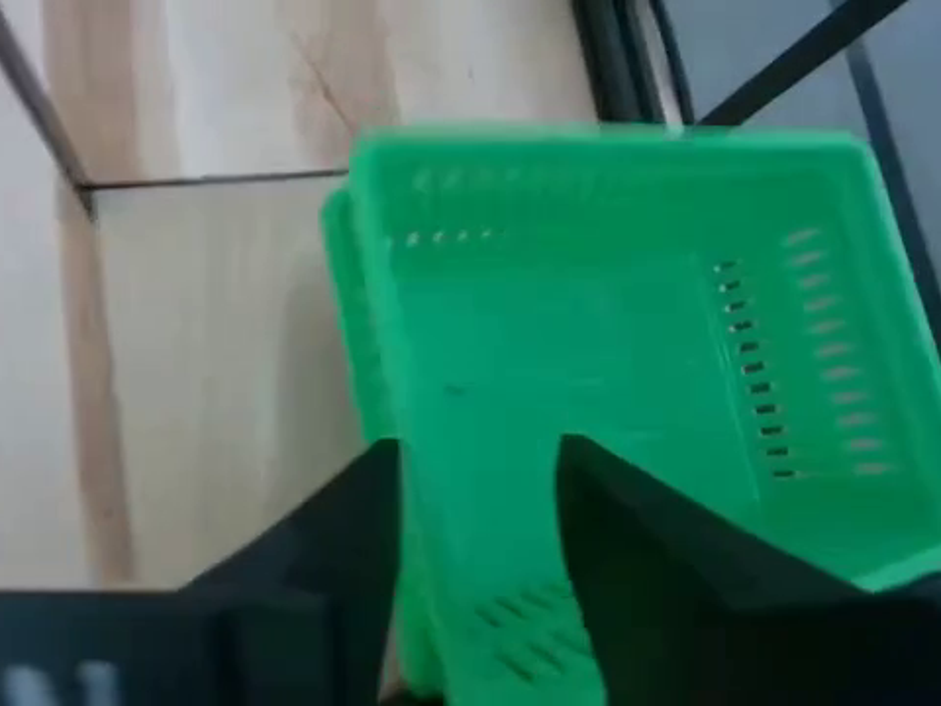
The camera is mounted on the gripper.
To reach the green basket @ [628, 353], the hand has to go right.
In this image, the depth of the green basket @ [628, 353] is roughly 211 millimeters.
